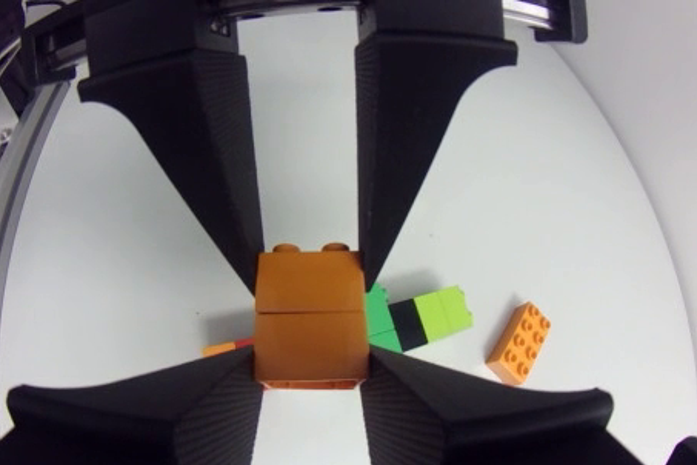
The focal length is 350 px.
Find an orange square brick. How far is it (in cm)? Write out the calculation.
Pixel: (310, 345)
Endpoints: (254, 349), (368, 349)
Size in the image = 368 - 254 = 114 px
Physical size: about 3.3 cm
Depth = focal length * physical size / size in the image = 350 * 3.3 / 114 = 10.1 cm
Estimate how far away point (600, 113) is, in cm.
47.2
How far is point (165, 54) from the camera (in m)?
0.060
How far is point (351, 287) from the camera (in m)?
0.107
